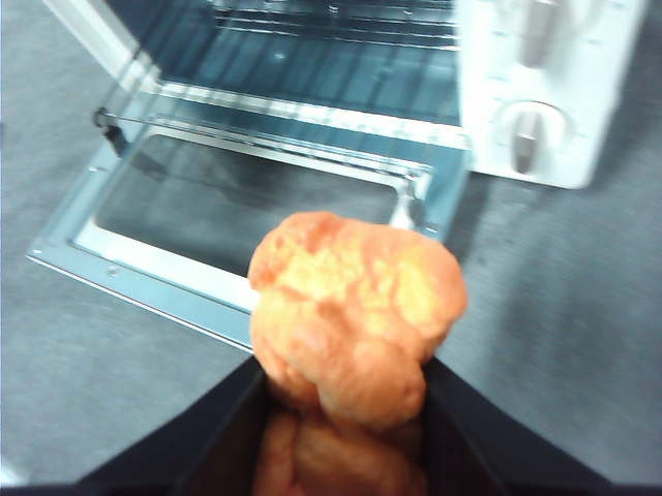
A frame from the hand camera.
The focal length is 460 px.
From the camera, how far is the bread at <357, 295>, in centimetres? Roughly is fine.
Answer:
11 cm.
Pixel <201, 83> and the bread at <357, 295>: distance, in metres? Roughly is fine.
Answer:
0.37 m.
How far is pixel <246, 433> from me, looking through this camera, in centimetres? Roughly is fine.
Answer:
9 cm.
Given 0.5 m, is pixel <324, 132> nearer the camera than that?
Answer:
Yes.
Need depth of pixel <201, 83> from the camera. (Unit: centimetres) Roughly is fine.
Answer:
42 cm.
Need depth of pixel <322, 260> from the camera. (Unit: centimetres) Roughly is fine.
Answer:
11 cm.
